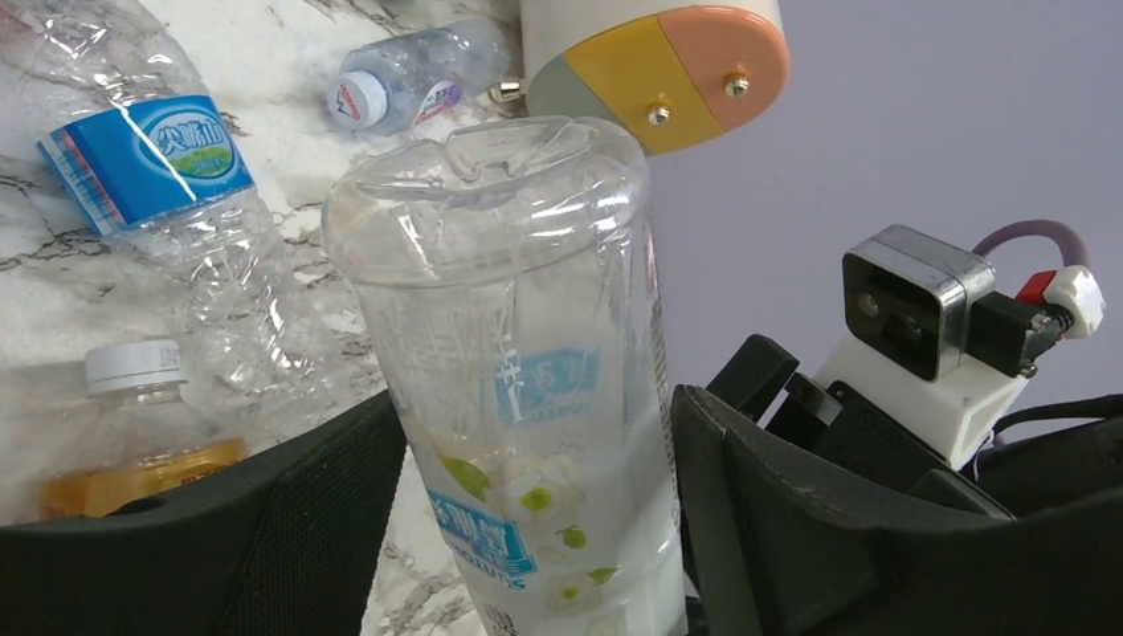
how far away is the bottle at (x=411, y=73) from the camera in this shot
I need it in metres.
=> Roughly 0.361 metres from the viewpoint.
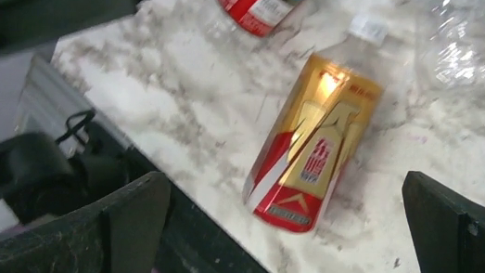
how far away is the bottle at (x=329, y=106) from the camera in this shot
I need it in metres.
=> Roughly 0.305 metres from the viewpoint.
